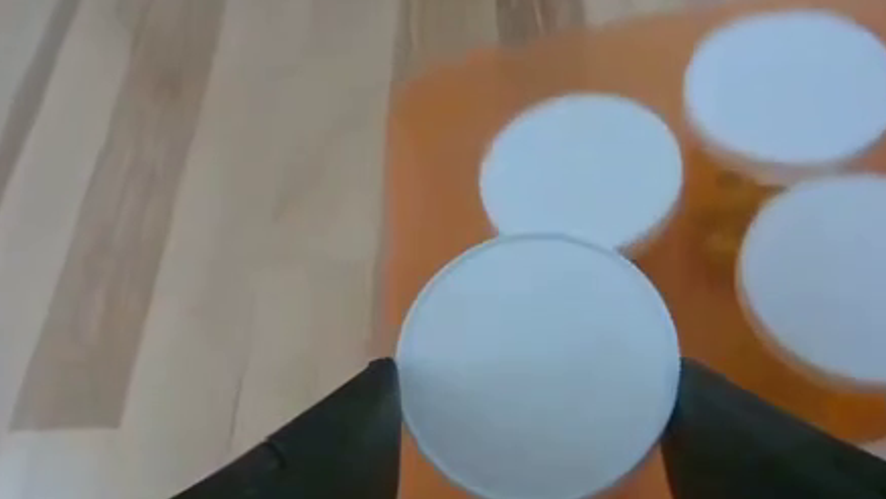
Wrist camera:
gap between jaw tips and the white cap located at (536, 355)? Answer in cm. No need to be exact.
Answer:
approximately 1 centimetre
